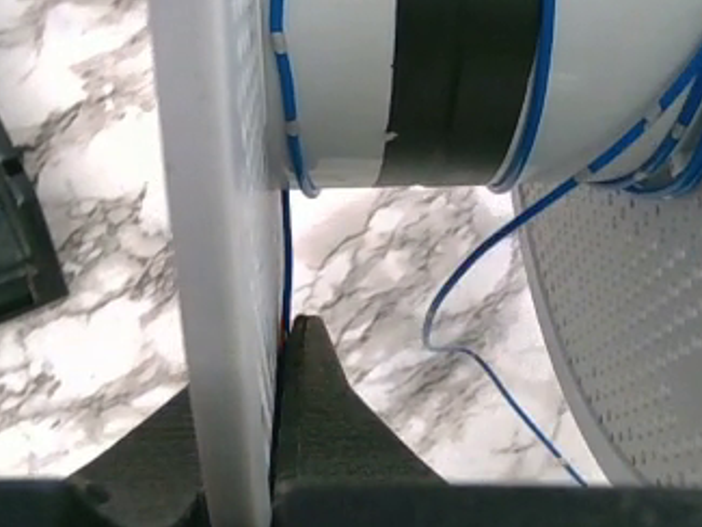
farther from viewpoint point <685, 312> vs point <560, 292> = Point <560, 292>
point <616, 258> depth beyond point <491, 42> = 0.043 m
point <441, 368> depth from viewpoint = 0.490 m
